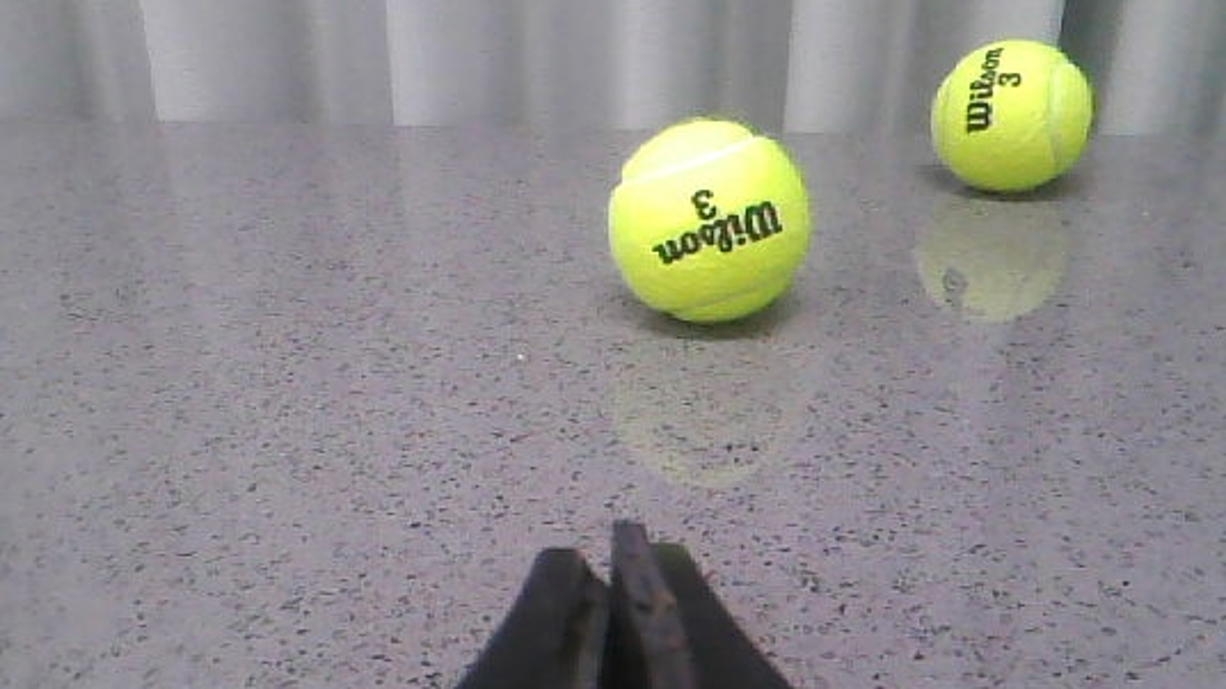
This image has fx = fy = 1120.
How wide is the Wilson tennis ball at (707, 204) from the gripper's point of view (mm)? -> That'd be about 66 mm.
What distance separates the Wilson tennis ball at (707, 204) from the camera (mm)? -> 352 mm.
